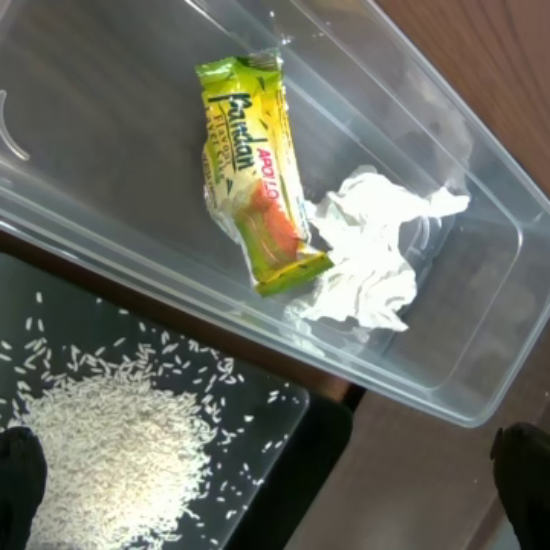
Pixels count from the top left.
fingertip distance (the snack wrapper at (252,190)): 191 mm.
